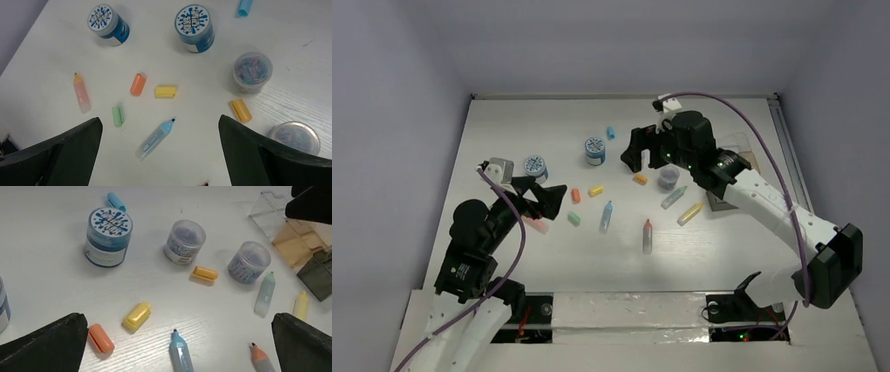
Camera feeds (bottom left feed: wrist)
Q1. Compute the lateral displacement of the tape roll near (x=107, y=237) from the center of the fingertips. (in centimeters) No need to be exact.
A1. 11 centimeters to the left.

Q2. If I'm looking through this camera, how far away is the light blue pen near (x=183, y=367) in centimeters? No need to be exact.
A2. 43 centimeters.

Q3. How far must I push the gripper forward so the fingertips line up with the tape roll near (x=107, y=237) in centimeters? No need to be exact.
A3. 24 centimeters.

